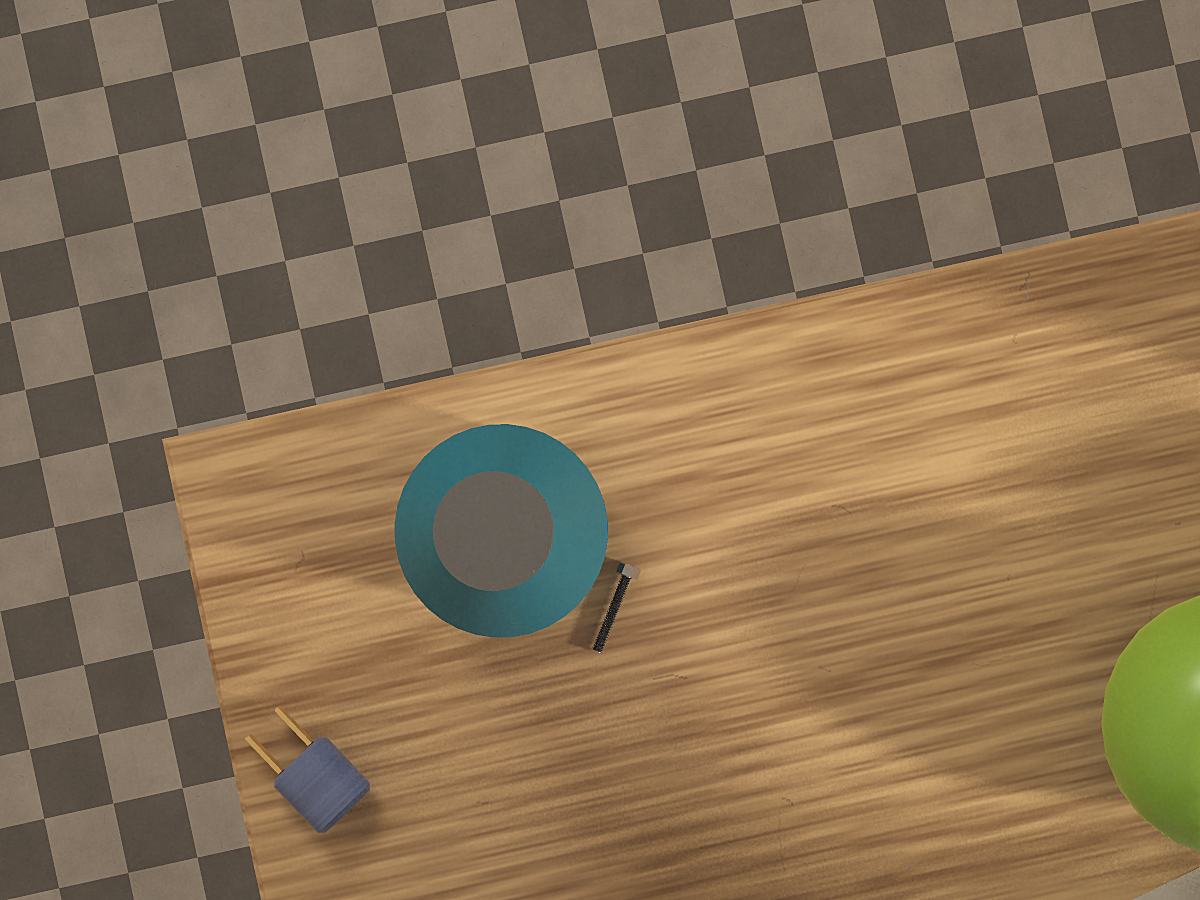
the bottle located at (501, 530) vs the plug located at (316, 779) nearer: the bottle
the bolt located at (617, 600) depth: 737 millimeters
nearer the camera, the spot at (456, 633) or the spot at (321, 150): the spot at (456, 633)
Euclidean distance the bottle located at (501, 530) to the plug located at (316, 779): 172 millimeters
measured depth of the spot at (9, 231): 1628 millimeters
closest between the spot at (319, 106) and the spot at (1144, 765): the spot at (1144, 765)
